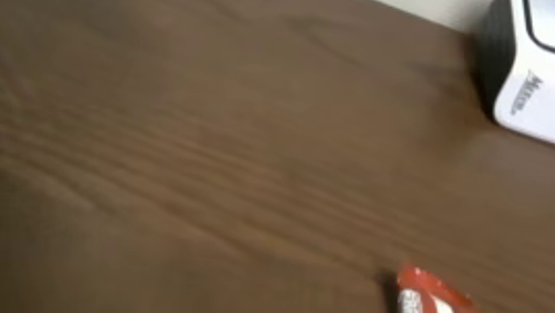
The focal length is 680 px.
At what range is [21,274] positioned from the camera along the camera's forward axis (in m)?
0.278

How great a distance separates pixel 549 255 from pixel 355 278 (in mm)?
145

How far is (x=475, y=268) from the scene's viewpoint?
15.07 inches

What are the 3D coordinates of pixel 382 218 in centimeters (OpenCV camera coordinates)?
(5.8, 3.4, 38.4)

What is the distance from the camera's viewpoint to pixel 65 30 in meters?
0.407

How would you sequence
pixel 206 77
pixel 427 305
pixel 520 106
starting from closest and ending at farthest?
pixel 427 305 < pixel 206 77 < pixel 520 106

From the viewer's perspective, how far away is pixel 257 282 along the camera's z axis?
0.319 m

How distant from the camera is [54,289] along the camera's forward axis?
278 millimetres

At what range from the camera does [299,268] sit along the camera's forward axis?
335mm

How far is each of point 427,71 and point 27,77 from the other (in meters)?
0.312

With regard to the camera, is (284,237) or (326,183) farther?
(326,183)

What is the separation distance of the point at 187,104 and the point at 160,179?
6.7 cm

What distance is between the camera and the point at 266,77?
0.448 metres

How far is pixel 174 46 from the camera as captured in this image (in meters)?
0.437

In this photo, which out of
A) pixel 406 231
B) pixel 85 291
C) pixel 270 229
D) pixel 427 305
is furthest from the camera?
pixel 406 231

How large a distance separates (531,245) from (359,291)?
0.139m

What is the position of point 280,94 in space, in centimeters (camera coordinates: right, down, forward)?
(0.2, -4.1, 43.9)

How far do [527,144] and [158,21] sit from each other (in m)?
0.286

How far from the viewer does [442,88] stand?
526 millimetres

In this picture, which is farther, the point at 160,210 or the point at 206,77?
the point at 206,77

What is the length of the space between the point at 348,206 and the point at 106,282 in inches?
5.81

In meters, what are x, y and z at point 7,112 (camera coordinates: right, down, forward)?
(-0.137, -0.022, 0.339)
